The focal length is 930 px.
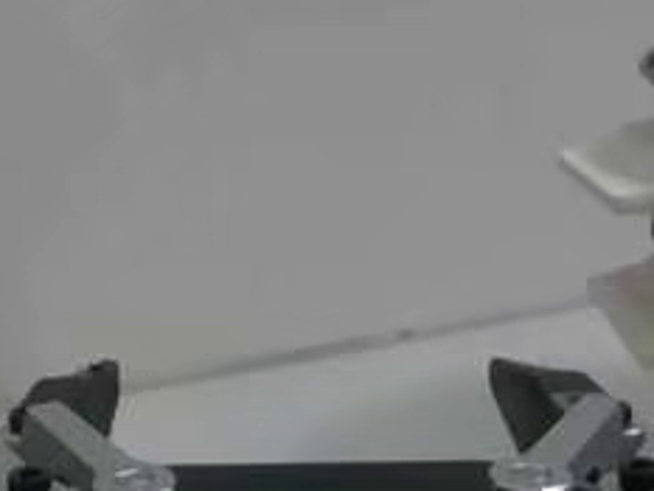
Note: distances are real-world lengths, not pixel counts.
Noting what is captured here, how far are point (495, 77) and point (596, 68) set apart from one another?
7.3 cm

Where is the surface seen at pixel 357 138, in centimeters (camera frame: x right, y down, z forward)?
(2.2, -7.9, 67.5)

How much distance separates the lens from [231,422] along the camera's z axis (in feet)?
2.080

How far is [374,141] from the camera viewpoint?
0.676 meters

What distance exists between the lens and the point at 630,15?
0.660 m

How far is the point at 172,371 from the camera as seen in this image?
2.355ft

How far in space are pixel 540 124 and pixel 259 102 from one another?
205 mm

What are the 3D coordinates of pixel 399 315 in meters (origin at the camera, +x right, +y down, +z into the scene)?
(0.054, 0.052, 0.716)

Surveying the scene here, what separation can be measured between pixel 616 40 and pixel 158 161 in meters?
0.341

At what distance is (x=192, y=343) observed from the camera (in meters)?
0.713

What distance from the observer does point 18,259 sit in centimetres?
68.6

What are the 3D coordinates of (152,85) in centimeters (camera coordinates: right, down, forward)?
(-12.6, -11.6, 65.4)

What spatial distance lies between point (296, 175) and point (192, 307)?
0.129m

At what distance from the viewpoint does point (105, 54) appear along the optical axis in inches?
25.41

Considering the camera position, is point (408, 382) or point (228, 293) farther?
point (228, 293)

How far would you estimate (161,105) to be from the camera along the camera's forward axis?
65.9 centimetres

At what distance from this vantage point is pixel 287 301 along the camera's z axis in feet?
2.323

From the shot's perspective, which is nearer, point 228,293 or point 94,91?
point 94,91

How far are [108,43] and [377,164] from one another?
0.704 ft

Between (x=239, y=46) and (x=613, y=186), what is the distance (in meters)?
0.381
